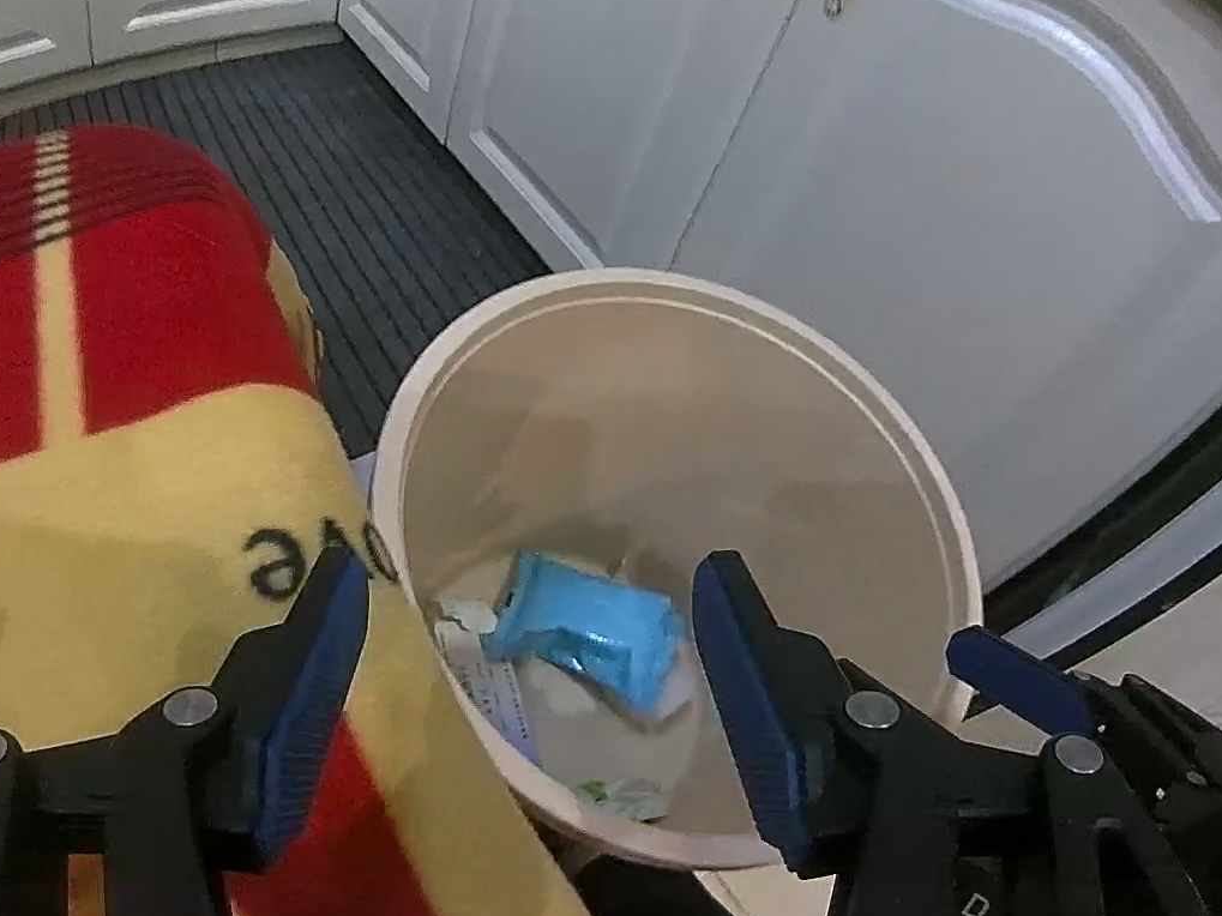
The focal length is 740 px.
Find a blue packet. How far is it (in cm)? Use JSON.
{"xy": [587, 628], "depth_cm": 44.7}
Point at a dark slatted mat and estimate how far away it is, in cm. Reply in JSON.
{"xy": [347, 170], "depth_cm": 105.4}
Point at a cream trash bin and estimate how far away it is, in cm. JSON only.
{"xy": [921, 447], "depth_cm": 32.6}
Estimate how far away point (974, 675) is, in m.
0.197
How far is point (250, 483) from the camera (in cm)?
16.4
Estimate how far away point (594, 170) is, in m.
0.804
